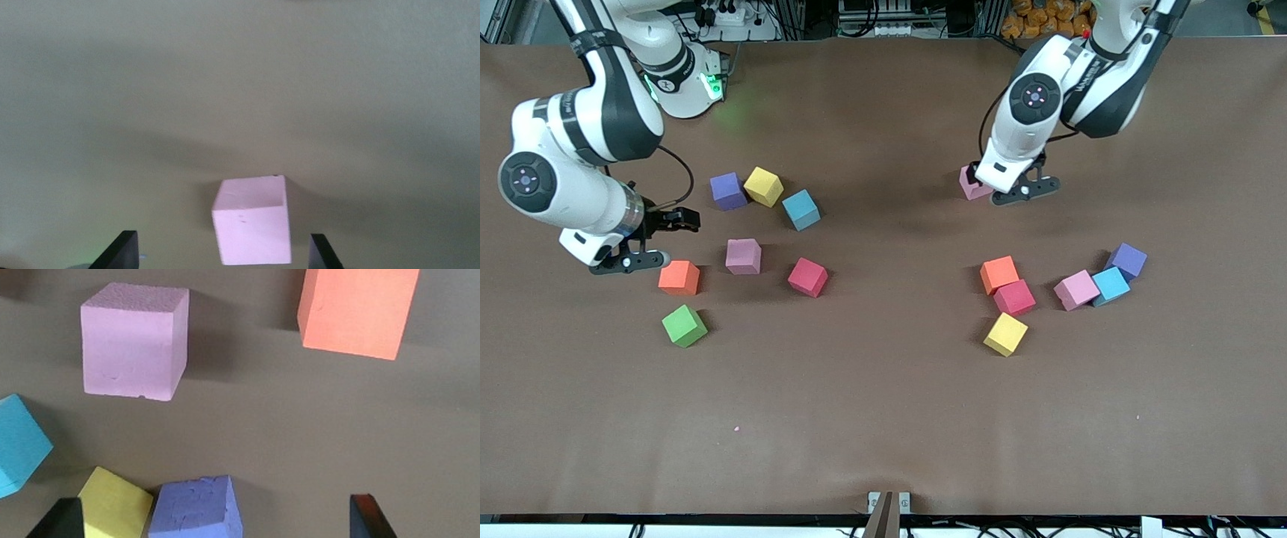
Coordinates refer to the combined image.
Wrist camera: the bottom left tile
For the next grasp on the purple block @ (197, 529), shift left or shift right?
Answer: Left
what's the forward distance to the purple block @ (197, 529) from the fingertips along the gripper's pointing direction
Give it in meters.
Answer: About 0.169 m
